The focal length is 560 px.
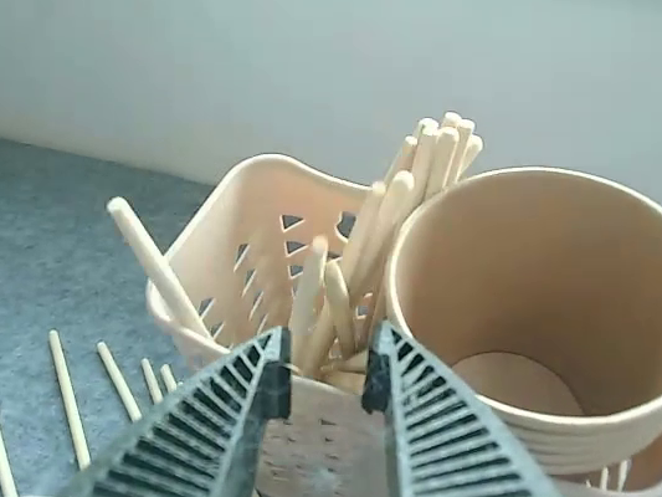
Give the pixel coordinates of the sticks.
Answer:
[417, 180]

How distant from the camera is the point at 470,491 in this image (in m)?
0.08

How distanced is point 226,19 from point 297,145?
123 mm

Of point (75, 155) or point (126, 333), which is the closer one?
point (126, 333)

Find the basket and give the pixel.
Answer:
(234, 254)

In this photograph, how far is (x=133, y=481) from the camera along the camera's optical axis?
85 millimetres

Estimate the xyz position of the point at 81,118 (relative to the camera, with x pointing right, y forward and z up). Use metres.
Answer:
(-0.261, 0.583, 0.136)

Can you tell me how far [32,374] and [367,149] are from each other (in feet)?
1.02

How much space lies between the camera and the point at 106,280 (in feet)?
1.37

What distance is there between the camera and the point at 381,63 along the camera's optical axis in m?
0.45

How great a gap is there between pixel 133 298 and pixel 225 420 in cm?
32.8

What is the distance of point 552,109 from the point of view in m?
0.43

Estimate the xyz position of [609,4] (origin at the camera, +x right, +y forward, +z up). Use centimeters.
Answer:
(18.9, 37.9, 16.6)

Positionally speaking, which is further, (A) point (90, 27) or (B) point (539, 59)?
(A) point (90, 27)

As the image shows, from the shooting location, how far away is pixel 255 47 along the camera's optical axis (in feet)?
1.57

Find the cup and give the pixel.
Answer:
(538,267)

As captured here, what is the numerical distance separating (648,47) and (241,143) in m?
0.34

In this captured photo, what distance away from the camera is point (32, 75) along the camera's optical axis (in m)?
0.57

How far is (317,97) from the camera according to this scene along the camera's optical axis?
1.592 feet

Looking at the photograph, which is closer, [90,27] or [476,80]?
[476,80]
